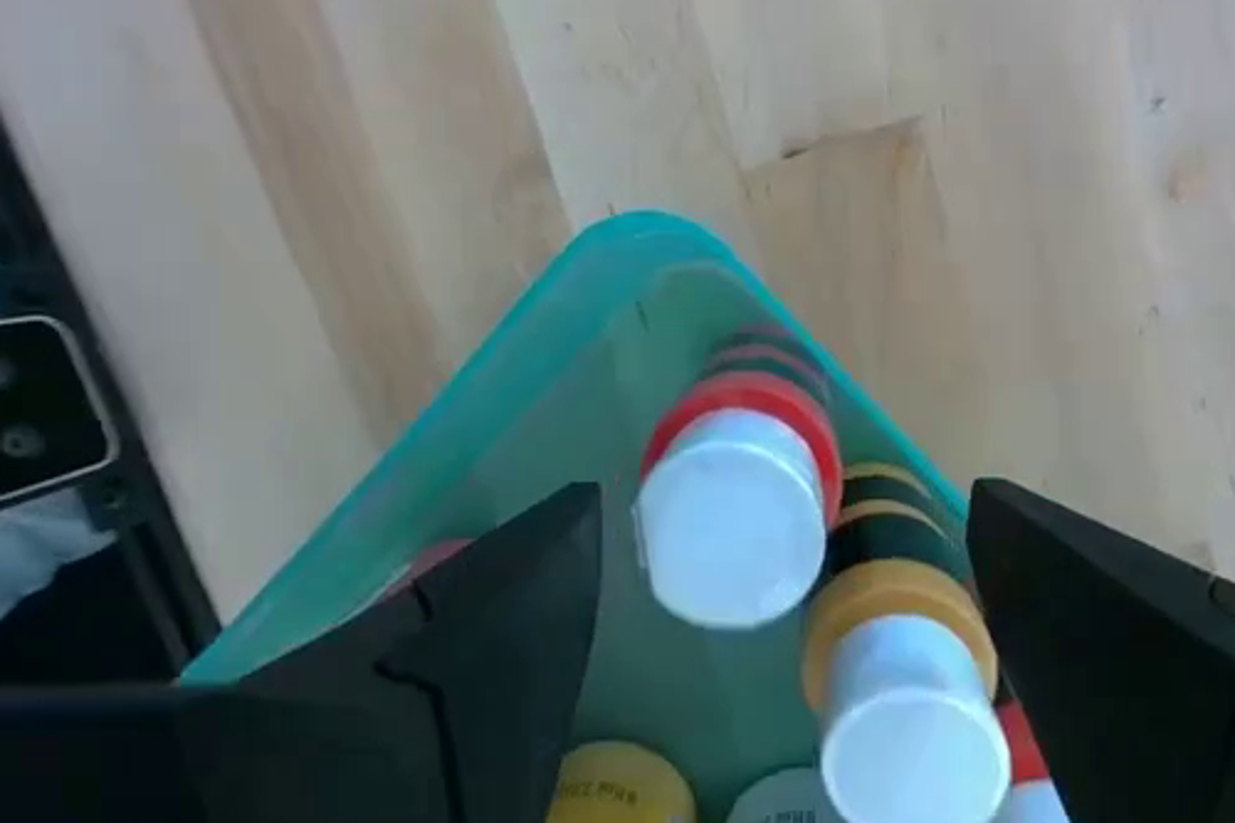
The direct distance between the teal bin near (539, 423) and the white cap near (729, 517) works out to 119 mm.
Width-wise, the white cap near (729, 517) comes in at 25 mm.
